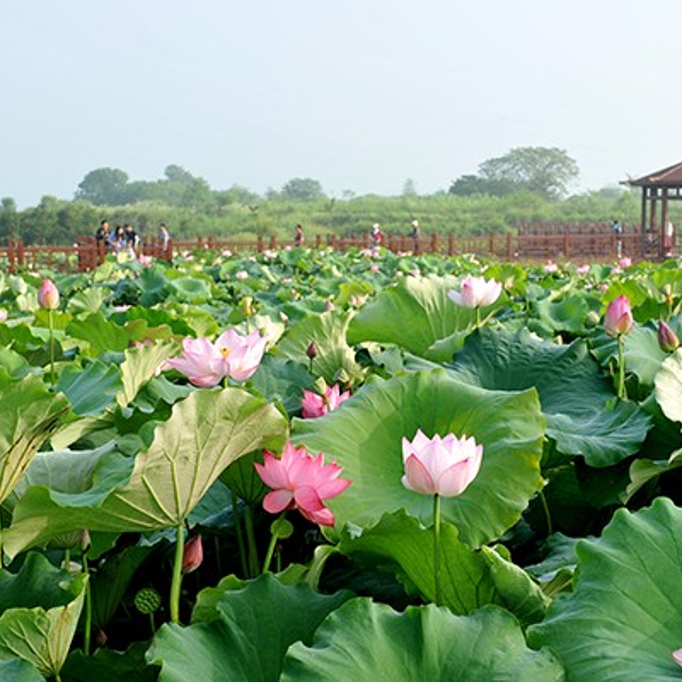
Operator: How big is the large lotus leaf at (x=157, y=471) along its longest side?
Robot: 0.6 m
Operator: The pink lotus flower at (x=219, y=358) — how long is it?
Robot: 0.2 m
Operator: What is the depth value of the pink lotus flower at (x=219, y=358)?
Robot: 3.3 m
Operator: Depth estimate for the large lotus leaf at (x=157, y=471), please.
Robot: 3.1 m
